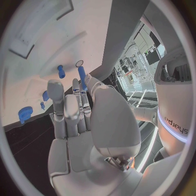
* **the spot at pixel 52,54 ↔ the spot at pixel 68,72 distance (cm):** 7.5
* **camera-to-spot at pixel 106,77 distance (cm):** 58.0
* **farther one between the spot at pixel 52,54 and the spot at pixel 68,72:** spot at pixel 68,72
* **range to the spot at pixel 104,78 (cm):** 59.4
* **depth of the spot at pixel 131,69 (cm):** 278.0
